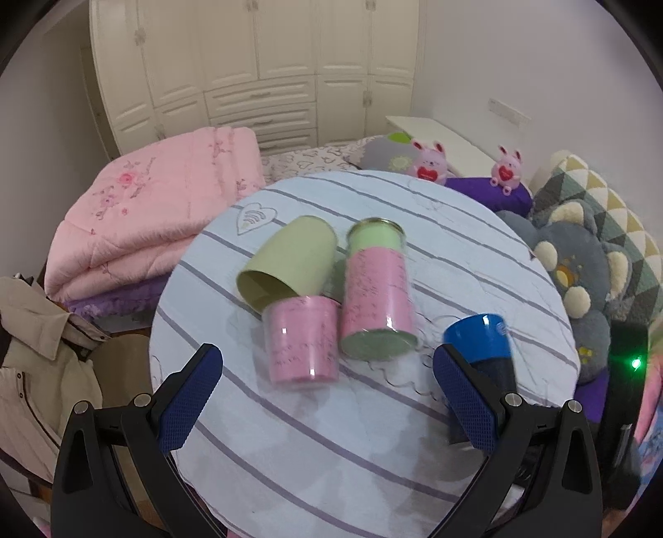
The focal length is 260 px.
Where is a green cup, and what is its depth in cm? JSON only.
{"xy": [288, 263], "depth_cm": 22.0}
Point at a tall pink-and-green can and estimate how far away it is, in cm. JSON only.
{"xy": [379, 296], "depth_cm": 20.4}
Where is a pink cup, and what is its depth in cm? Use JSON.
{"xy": [303, 346], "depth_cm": 18.6}
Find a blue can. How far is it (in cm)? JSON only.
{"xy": [483, 337], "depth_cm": 17.8}
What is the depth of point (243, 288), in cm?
24.7
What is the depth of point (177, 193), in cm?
74.2
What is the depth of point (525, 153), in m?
0.859
